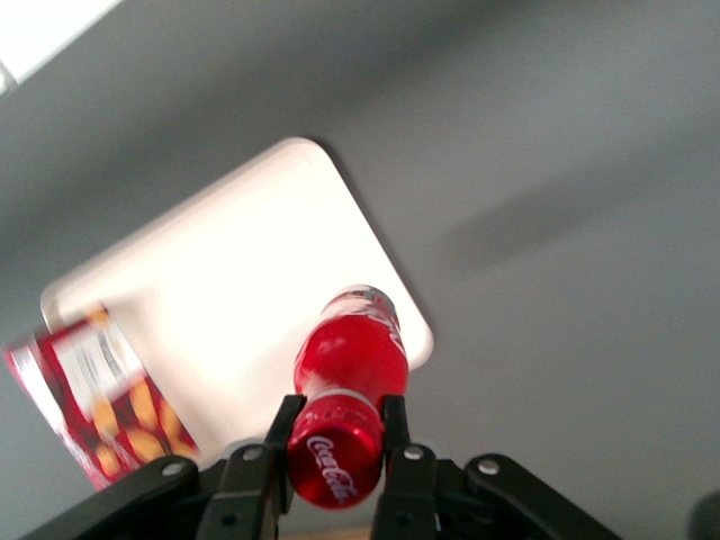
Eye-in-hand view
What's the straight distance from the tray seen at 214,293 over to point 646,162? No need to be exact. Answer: 443 mm
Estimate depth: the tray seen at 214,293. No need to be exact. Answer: 454 mm
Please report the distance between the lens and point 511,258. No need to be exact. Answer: 431 mm
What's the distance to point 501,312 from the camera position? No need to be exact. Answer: 445 mm
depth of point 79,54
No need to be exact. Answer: 405 mm
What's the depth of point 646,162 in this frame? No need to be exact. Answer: 403 mm
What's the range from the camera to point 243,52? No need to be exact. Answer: 398 mm
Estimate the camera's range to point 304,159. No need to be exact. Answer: 416 mm
